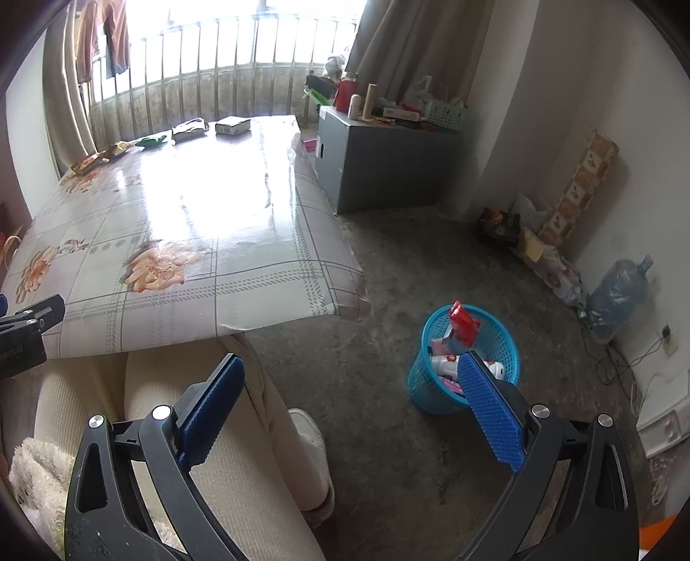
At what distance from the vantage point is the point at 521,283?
1.018 m

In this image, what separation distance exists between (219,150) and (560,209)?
145.8 cm

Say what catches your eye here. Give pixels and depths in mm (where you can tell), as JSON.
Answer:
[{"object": "water jug", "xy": [619, 292]}, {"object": "white shoe", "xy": [308, 431], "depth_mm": 496}, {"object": "red packet", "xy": [463, 326], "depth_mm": 558}, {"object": "blue mesh basket", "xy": [430, 392]}, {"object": "grey cabinet", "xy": [380, 164], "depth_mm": 996}]

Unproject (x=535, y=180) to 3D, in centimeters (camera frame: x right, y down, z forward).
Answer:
(107.2, -60.2, 118.9)

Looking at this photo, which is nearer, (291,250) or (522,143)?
(291,250)

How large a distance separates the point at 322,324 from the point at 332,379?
0.171m

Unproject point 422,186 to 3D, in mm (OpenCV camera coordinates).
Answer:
(333, -461, 1171)

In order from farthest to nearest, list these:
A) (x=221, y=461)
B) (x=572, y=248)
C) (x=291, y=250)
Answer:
(x=572, y=248) > (x=291, y=250) > (x=221, y=461)

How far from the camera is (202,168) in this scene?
1.172 feet

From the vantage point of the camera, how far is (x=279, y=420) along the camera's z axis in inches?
11.01

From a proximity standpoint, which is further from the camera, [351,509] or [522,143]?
[522,143]

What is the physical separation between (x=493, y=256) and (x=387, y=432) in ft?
3.042

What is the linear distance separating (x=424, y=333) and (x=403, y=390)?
222 millimetres

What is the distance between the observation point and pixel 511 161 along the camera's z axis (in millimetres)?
1050

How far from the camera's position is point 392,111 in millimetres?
950

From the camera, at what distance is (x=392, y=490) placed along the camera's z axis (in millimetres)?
473

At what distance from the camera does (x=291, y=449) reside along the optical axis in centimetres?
29.2

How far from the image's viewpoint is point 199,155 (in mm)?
393
